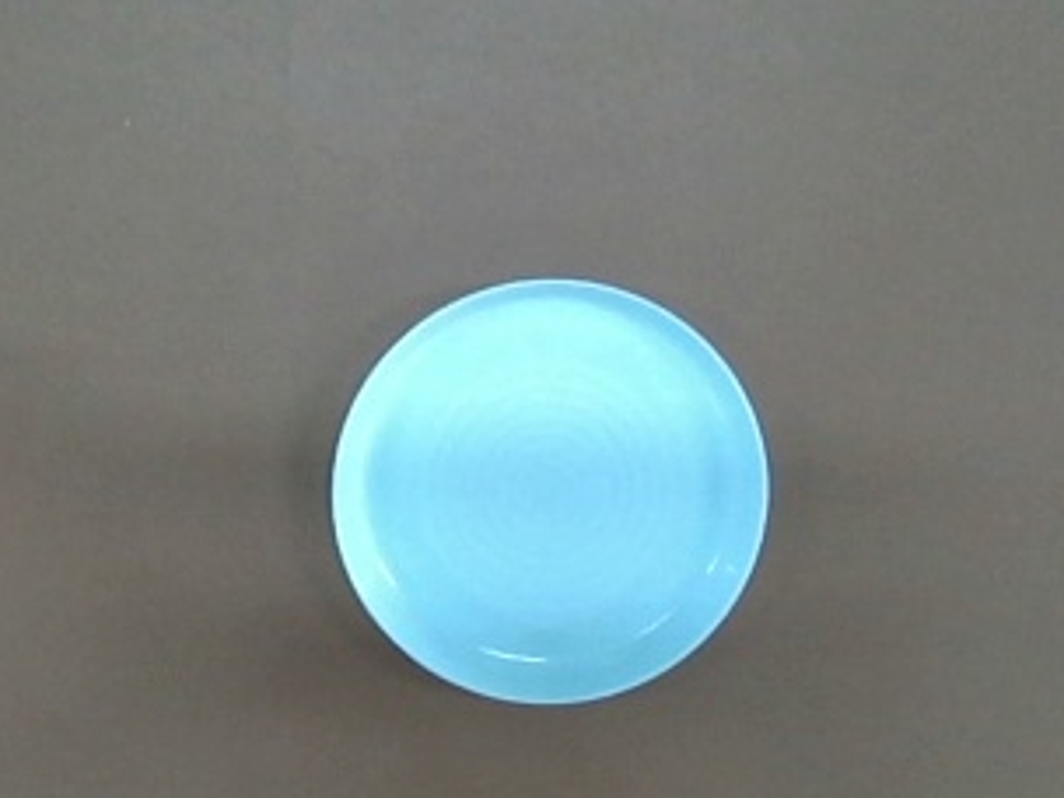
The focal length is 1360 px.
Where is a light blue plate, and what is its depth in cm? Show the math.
Position in the image: (547, 467)
Edges: (399, 643), (703, 339)
Size in pixels = √((703 - 399)² + (643 - 339)²) = 430 px
Real size ≈ 18.4 cm
Distance = focal length × real size / size in pixels = 1360 × 18.4 / 430 = 58.2 cm
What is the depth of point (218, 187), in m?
0.570
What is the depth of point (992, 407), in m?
0.585
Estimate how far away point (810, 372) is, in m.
0.583
